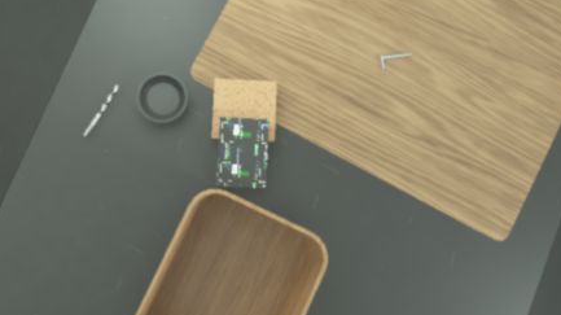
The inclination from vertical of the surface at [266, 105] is 90°.
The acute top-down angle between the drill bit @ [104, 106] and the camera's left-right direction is 59°.
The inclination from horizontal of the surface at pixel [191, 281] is 0°.
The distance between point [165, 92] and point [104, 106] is 88 millimetres.
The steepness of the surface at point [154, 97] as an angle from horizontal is 1°.
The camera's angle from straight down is 7°.
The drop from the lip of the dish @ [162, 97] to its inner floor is 12 millimetres.
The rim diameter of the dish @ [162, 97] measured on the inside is 64 millimetres.
